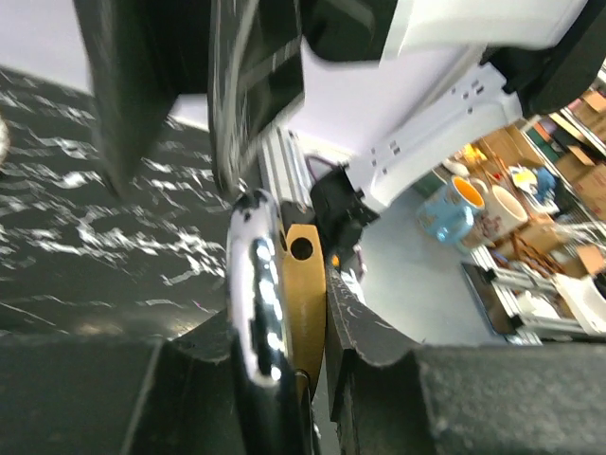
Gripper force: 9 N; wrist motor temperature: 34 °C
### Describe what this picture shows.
A close-up from a gripper holding a yellowish object with a shiny metal part, with a black marbled surface, a robot arm, mugs and cluttered shelves behind it.

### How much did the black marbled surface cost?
The photo can't tell me what it cost.

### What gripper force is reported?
9 N

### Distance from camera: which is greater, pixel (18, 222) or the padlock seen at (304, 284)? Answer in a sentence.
That's pixel (18, 222).

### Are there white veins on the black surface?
Yes, there are.

